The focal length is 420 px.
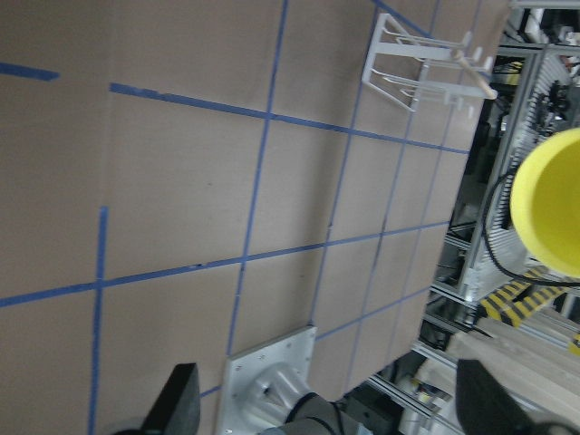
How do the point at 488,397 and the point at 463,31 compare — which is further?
the point at 463,31

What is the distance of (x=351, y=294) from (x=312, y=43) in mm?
619

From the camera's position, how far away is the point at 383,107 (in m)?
0.893

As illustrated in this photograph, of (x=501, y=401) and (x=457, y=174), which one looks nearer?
(x=501, y=401)

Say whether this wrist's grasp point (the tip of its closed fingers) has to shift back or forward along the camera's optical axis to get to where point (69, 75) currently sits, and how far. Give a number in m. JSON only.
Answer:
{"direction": "forward", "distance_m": 0.266}

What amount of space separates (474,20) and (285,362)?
0.979 m

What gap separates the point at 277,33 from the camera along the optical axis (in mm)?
612

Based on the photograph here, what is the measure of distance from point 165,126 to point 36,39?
16.3cm

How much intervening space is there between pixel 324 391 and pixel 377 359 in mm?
279

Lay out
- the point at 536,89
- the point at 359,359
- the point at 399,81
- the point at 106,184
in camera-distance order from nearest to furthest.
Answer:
1. the point at 106,184
2. the point at 399,81
3. the point at 359,359
4. the point at 536,89

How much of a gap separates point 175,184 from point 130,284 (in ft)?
0.480

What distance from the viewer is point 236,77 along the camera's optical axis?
0.583 meters

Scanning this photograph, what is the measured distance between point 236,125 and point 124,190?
0.188 metres

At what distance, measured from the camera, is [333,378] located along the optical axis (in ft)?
3.698

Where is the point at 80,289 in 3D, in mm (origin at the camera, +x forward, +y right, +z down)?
(510, -258, 85)

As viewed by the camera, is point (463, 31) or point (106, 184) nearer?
point (106, 184)

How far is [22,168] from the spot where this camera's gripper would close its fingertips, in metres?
0.401

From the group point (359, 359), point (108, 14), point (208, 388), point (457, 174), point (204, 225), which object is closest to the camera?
point (108, 14)

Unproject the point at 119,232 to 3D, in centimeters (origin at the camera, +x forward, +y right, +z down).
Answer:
(52.5, -21.6, 1.7)

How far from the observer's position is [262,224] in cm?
72.1

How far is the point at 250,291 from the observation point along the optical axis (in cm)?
75.5

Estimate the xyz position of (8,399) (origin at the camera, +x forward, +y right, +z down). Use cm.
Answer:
(48.6, -33.0, 21.0)

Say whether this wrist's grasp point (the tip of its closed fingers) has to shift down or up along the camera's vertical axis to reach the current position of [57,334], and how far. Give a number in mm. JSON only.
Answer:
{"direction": "down", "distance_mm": 82}

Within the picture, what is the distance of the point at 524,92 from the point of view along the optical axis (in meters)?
1.777

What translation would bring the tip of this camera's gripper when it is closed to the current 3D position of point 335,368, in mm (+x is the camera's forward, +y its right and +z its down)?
(962, 103, 341)

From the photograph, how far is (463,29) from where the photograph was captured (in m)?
1.061

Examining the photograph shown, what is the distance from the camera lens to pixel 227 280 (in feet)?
2.302
